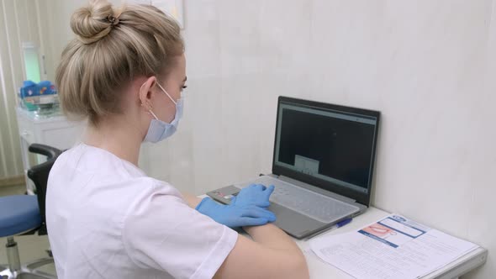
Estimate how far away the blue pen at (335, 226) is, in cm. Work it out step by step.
Edge pixels: (304, 240), (353, 218)
True size parallel to the image plane ~ 15.6 cm
Size in the image = sqrt((353 - 304)**2 + (240 - 218)**2) = 54 px
Focal length ~ 440 px
Depth = focal length * true size / size in the image = 440 * 15.6 / 54 = 127.1 cm
